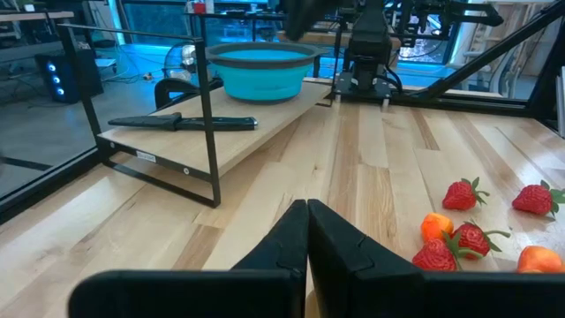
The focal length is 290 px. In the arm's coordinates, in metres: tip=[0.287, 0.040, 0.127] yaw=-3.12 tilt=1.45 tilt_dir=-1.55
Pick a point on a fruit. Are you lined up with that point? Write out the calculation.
Fruit: pixel (462, 198)
Where the gripper would land if lowered vertically: below the picture
Offset right in the picture ≈ 0.196 m
Offset up in the picture ≈ 0.185 m
Picture right, in the arm's axes = (cos(yaw), sin(yaw)) = (cos(-3.12), sin(-3.12)) = (-1.000, -0.022)
Picture up, in the arm's axes = (-sin(yaw), cos(yaw)) = (0.022, -1.000)
Move = offset right × picture right + offset up × picture up = 0.196 × (-1.000, -0.022) + 0.185 × (0.022, -1.000) = (-0.192, -0.189) m
Goal = tip + move = (0.287, 0.040) + (-0.192, -0.189) = (0.095, -0.149) m
Length of the move = √((-0.192)² + (-0.189)²) = 0.269 m
Lined up (within 0.02 m)? 0.269 ≥ 0.02, so no
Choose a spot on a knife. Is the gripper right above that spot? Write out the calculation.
Knife: pixel (171, 123)
Where the gripper would land if lowered vertically: below the picture
Offset right in the picture ≈ -0.165 m
Offset up in the picture ≈ 0.285 m
Picture right, in the arm's axes = (cos(yaw), sin(yaw)) = (cos(-3.12), sin(-3.12)) = (-1.000, -0.022)
Picture up, in the arm's axes = (-sin(yaw), cos(yaw)) = (0.022, -1.000)
Move = offset right × picture right + offset up × picture up = -0.165 × (-1.000, -0.022) + 0.285 × (0.022, -1.000) = (0.171, -0.281) m
Goal = tip + move = (0.287, 0.040) + (0.171, -0.281) = (0.458, -0.241) m
Length of the move = √(0.171² + (-0.281)²) = 0.329 m
Lined up (within 0.02 m)? 0.329 ≥ 0.02, so no
